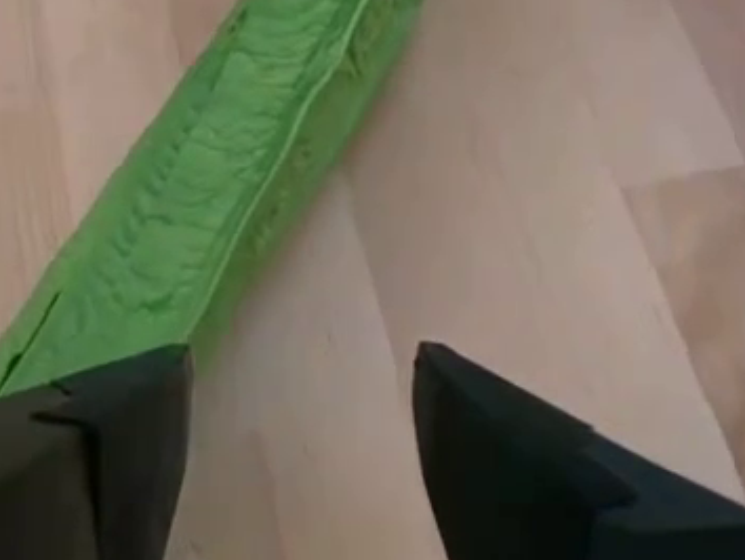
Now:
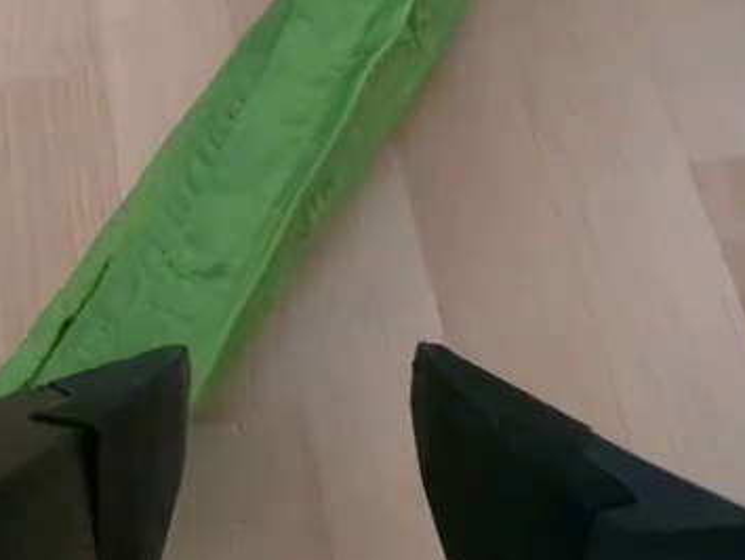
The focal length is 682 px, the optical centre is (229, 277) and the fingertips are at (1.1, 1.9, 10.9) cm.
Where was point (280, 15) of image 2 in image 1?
[224, 49]
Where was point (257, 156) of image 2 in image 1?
[202, 187]
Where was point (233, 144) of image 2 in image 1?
[177, 175]
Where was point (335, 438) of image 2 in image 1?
[291, 461]
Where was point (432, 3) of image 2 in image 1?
[371, 33]
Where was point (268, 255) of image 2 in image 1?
[213, 286]
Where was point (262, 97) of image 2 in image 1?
[206, 129]
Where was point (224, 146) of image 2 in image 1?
[169, 177]
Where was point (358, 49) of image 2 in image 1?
[300, 80]
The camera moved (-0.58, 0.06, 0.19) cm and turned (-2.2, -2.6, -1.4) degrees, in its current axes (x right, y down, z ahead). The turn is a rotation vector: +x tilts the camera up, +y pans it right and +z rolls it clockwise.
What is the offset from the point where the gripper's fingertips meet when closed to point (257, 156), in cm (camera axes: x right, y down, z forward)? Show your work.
Same point in image 1: (202, 187)
Lens distortion: small
With the camera's turn undone = (202, 187) rotated by (2.2, 2.6, 1.4) degrees = (235, 160)
Shift in x = 235 − 257 = -22 px
Pixels from centre = 235 − 229 = 6 px
Depth = (focal length × move right − pixels from centre × move ahead) ÷ shift = (682 × (-0.58) − 6 × 0.19) ÷ (-22) = (-395.56 − 1.14) ÷ (-22) = -396.7 ÷ (-22) = 18.0 cm
Right of the camera = (x − centre x) × depth ÷ focal length = (257 − 229) × 18.0 ÷ 682 = 0.7 cm
Down from the camera = (y − centre y) × depth ÷ focal length = (156 − 277) × 18.0 ÷ 682 = -3.2 cm
Offset = (right, down, depth) − fingertips = (0.7, -3.2, 18.0) − (1.1, 1.9, 10.9) = (-0.4, -5.1, 7.1) cm
Between the fingers? no
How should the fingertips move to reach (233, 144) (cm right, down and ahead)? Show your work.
Same point in image 1: (177, 175)
Lens distortion: small
With the camera's turn undone = (177, 175) rotated by (2.2, 2.6, 1.4) degrees = (211, 147)
Shift in x = 211 − 233 = -22 px
Pixels from centre = 211 − 229 = -18 px
Depth = (focal length × move right − pixels from centre × move ahead) ÷ shift = (682 × (-0.58) − (-18) × 0.19) ÷ (-22) = (-395.56 − (-3.42)) ÷ (-22) = -392.14 ÷ (-22) = 17.8 cm
Right of the camera = (x − centre x) × depth ÷ focal length = (233 − 229) × 17.8 ÷ 682 = 0.1 cm
Down from the camera = (y − centre y) × depth ÷ focal length = (144 − 277) × 17.8 ÷ 682 = -3.5 cm
Offset = (right, down, depth) − fingertips = (0.1, -3.5, 17.8) − (1.1, 1.9, 10.9) = (-1.0, -5.4, 6.9) cm
Between the fingers? no
